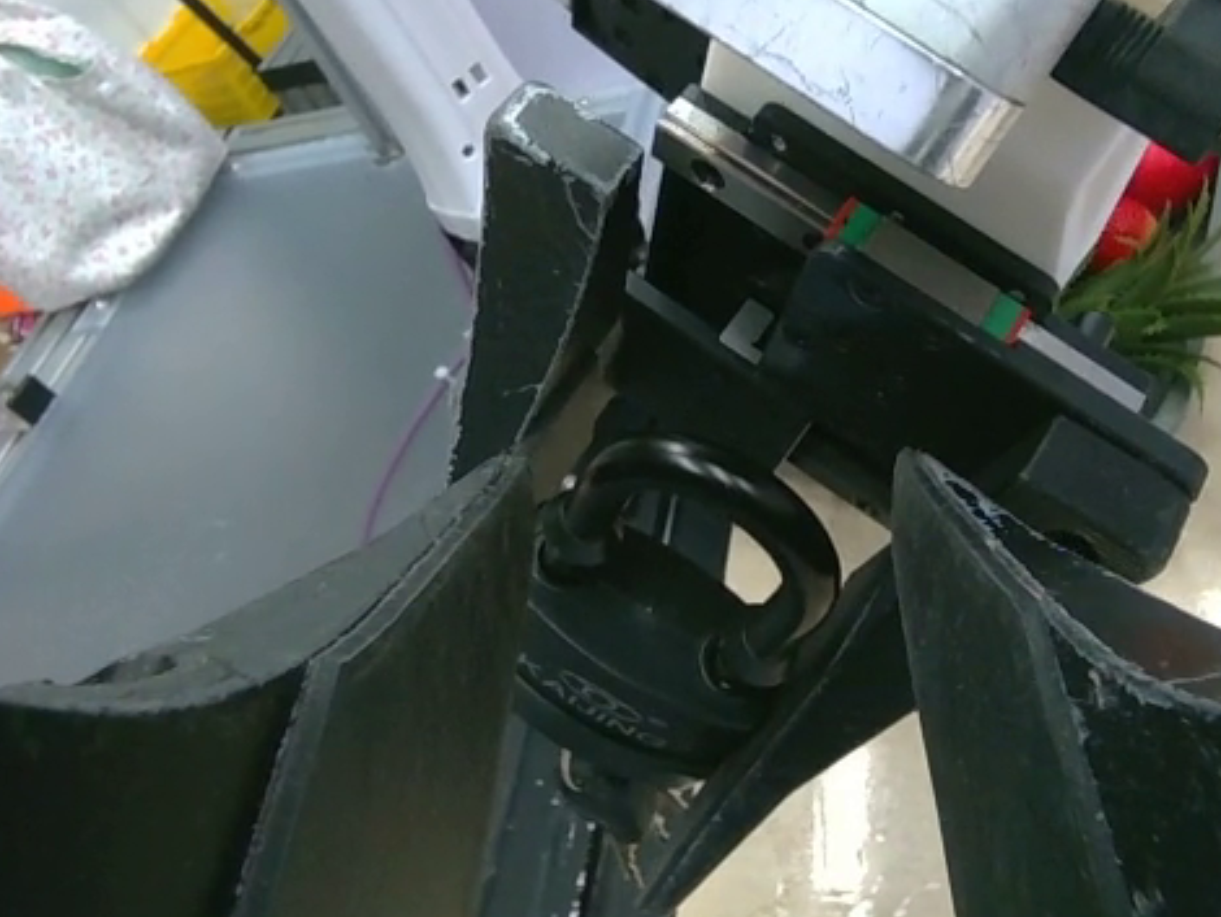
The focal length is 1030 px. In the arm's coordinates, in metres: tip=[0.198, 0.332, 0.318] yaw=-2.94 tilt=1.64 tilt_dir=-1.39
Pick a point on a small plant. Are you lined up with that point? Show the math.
Small plant: pixel (1162, 300)
Spot straight below the gripper: (709, 471)
Error right in the image ≈ 0.124 m
Error up in the image ≈ 0.203 m
Image right, in the arm's axes = (cos(yaw), sin(yaw)) = (cos(-2.94), sin(-2.94)) = (-0.980, -0.200)
Image up, in the arm's axes = (-sin(yaw), cos(yaw)) = (0.200, -0.980)
Move = error right × image right + error up × image up = 0.124 × (-0.980, -0.200) + 0.203 × (0.200, -0.980) = (-0.081, -0.224) m
Goal = tip + move = (0.198, 0.332) + (-0.081, -0.224) = (0.117, 0.108) m
Distance to move = √((-0.081)² + (-0.224)²) = 0.238 m
Lined up (within 0.02 m)? 0.238 ≥ 0.02, so no
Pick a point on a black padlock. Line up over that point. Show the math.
Black padlock: pixel (650, 668)
Spot straight below the gripper: (709, 471)
Error right in the image ≈ -0.021 m
Error up in the image ≈ -0.010 m
Image right, in the arm's axes = (cos(yaw), sin(yaw)) = (cos(-2.94), sin(-2.94)) = (-0.980, -0.200)
Image up, in the arm's axes = (-sin(yaw), cos(yaw)) = (0.200, -0.980)
Move = error right × image right + error up × image up = -0.021 × (-0.980, -0.200) + (-0.010) × (0.200, -0.980) = (0.019, 0.014) m
Goal = tip + move = (0.198, 0.332) + (0.019, 0.014) = (0.217, 0.346) m
Distance to move = √(0.019² + 0.014²) = 0.024 m
Lined up before the move (within 0.02 m)? 0.024 ≥ 0.02, so no
